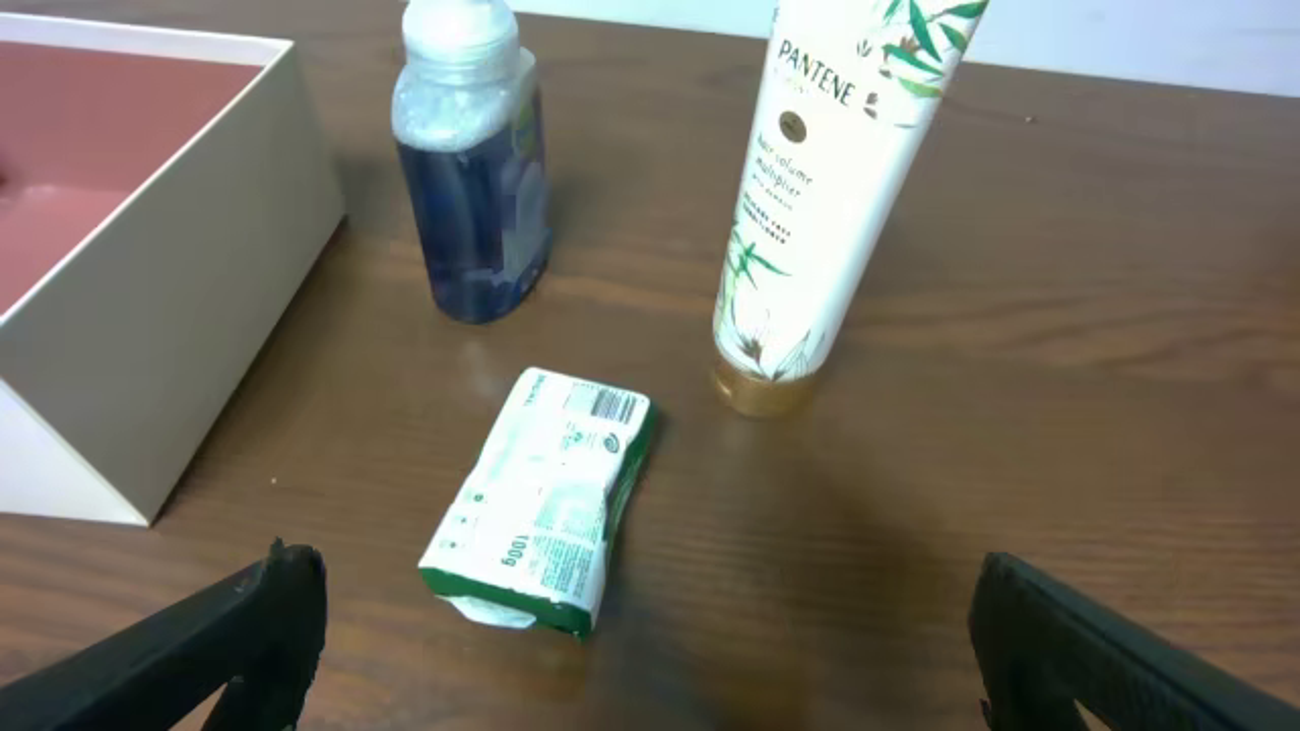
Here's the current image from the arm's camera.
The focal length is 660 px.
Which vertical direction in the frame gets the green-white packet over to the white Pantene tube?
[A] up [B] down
[A]
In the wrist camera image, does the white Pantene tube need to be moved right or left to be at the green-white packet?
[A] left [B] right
[A]
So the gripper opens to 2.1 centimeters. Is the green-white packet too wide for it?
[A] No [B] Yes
[B]
